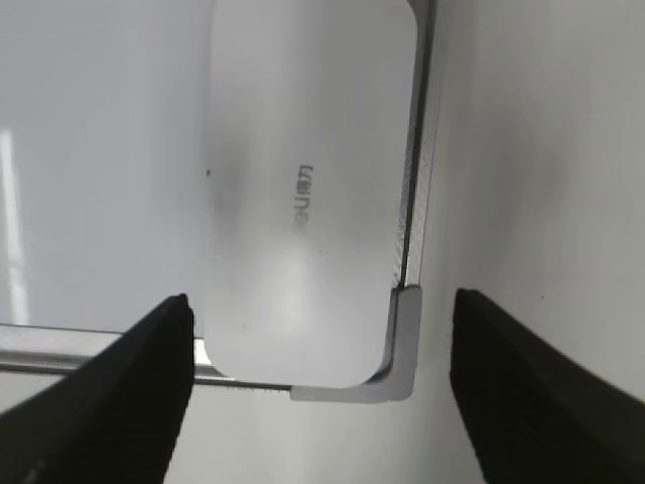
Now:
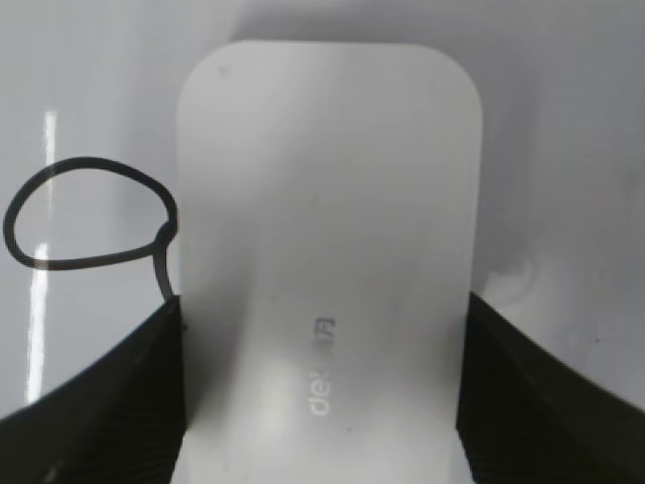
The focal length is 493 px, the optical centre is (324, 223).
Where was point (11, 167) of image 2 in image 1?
out of view
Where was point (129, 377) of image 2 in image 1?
on the gripper
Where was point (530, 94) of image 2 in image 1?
out of view
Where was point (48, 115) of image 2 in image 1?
out of view
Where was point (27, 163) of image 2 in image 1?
out of view
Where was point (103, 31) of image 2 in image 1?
out of view
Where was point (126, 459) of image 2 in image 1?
on the gripper
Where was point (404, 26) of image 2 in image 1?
out of view
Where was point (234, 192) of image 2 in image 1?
out of view
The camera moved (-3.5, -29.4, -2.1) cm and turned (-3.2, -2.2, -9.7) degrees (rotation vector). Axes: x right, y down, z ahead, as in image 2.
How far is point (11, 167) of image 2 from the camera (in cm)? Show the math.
In image 1: out of view, so can't triangulate
Depth by eye ≈ 14.5 cm
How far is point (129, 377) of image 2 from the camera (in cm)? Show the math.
In image 1: it moves with the camera, so can't triangulate
Depth by eye ≈ 8.2 cm
